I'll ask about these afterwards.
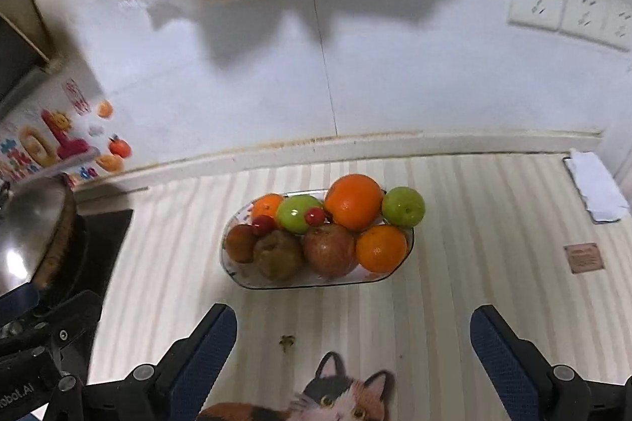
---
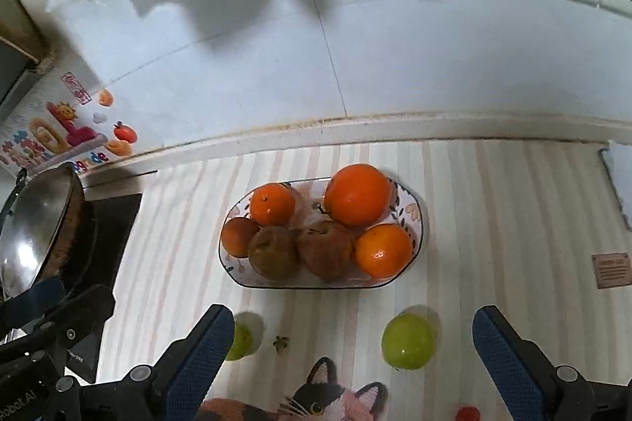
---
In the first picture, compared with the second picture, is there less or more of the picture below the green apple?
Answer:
More
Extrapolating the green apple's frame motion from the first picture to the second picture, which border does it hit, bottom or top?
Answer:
Bottom
